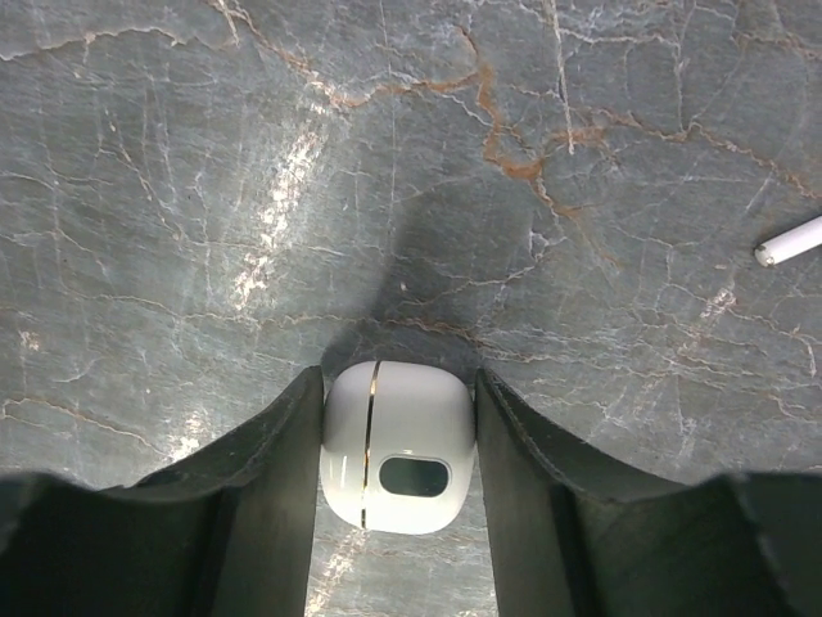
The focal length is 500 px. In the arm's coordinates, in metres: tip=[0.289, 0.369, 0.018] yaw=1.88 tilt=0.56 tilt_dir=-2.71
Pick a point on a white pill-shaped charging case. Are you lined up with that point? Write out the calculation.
White pill-shaped charging case: pixel (398, 431)
Going straight down, the gripper lands at: (401, 379)
Offset right in the image ≈ 0.000 m
Offset up in the image ≈ -0.007 m
Image right, in the arm's axes = (cos(yaw), sin(yaw)) = (cos(1.88), sin(1.88)) = (-0.304, 0.953)
Image up, in the arm's axes = (-sin(yaw), cos(yaw)) = (-0.953, -0.304)
Move = offset right * image right + offset up * image up = 0.000 * (-0.304, 0.953) + (-0.007) * (-0.953, -0.304) = (0.007, 0.002) m
New position = tip + move = (0.289, 0.369) + (0.007, 0.002) = (0.296, 0.371) m
Length of the move = sqrt(0.007^2 + 0.002^2) = 0.007 m
Lined up (within 0.02 m)? 0.007 < 0.02, so yes
